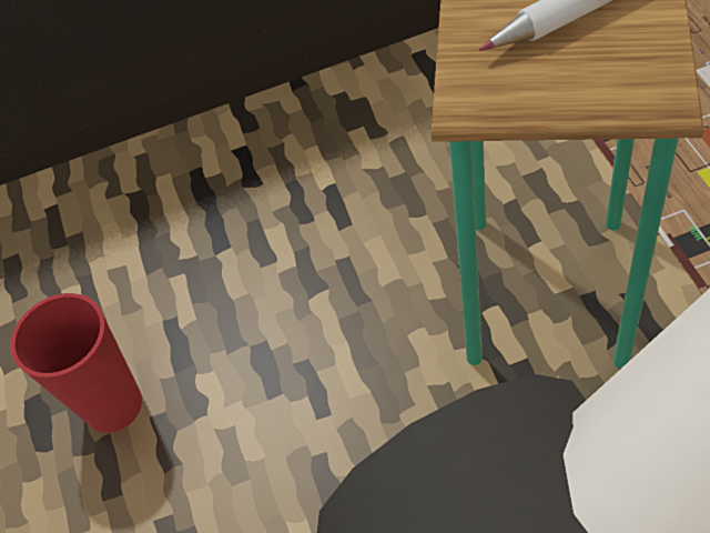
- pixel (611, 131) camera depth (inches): 19
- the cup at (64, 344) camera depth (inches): 28
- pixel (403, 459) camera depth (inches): 10
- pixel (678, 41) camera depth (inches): 20
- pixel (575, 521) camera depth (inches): 9
